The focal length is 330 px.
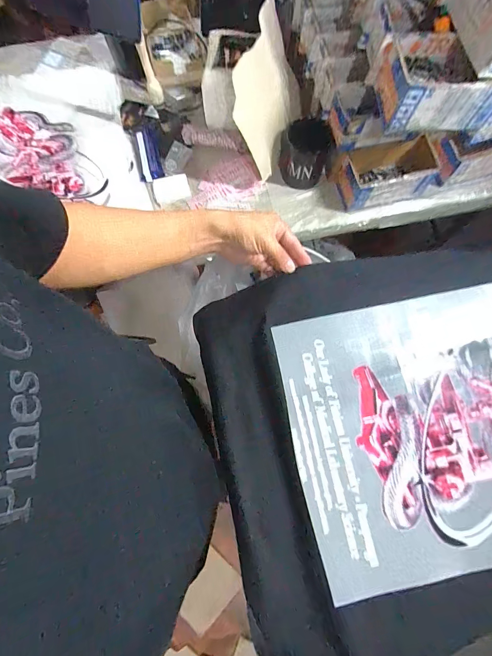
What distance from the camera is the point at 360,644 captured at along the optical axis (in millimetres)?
356

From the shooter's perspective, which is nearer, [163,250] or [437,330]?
[163,250]

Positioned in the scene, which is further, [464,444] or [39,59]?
[39,59]

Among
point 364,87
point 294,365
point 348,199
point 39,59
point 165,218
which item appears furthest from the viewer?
point 39,59

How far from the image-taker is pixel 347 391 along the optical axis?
427 mm

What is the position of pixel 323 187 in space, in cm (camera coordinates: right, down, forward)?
(15.6, -28.1, 65.5)

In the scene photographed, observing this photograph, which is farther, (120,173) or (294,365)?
(120,173)

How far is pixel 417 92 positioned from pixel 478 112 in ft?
0.372

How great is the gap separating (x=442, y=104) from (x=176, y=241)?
1.364 feet

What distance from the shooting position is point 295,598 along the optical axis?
0.383 metres

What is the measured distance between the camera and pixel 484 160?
2.117 feet

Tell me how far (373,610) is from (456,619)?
3.45 inches

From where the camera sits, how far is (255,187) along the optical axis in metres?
0.662

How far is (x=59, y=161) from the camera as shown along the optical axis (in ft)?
2.264

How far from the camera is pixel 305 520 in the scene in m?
0.393

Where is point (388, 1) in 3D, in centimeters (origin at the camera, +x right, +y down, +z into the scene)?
(20.4, -46.8, 46.7)

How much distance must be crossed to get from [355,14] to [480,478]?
723 mm

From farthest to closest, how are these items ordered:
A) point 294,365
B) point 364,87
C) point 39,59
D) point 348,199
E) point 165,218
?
point 39,59 → point 348,199 → point 364,87 → point 294,365 → point 165,218

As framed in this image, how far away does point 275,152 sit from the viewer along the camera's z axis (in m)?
0.639

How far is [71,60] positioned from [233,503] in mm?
998

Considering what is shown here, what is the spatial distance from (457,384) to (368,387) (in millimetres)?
118

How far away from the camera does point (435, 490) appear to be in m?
0.396

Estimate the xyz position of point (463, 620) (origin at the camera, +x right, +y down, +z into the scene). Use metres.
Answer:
(0.236, 0.318, 0.355)
